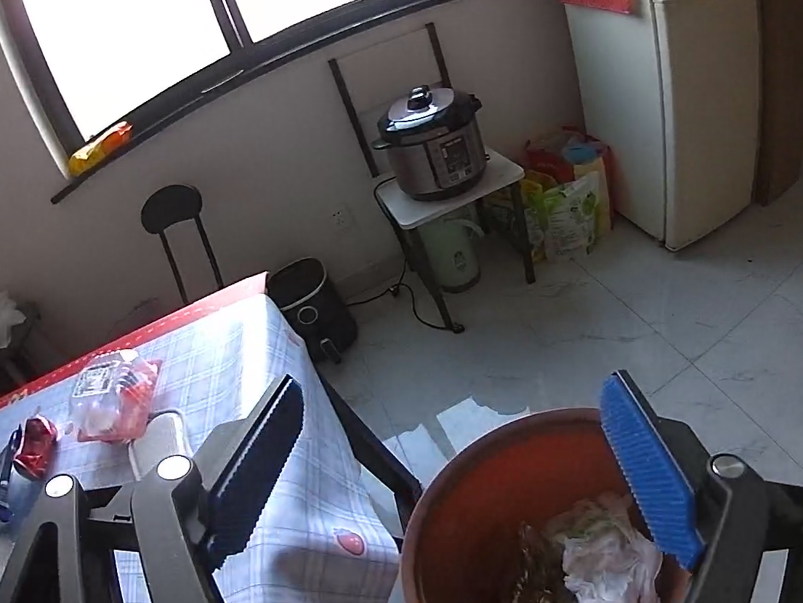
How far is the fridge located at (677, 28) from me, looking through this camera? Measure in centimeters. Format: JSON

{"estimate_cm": 94.6}

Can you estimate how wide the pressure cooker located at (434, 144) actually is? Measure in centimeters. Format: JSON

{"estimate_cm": 28.4}

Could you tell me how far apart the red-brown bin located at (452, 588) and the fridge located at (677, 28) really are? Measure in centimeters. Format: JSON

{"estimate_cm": 123.7}

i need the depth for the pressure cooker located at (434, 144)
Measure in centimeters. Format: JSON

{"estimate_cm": 111.2}

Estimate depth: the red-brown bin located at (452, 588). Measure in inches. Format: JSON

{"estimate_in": 12.1}

